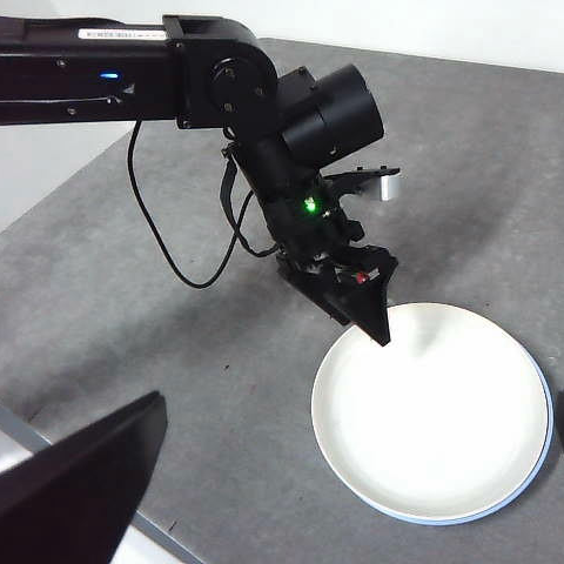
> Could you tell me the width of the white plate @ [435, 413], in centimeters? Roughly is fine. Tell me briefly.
The real width of the white plate @ [435, 413] is roughly 22 centimeters.
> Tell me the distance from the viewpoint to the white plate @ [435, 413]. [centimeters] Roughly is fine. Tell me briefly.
The estimated depth of the white plate @ [435, 413] from the camera is 48 centimeters.
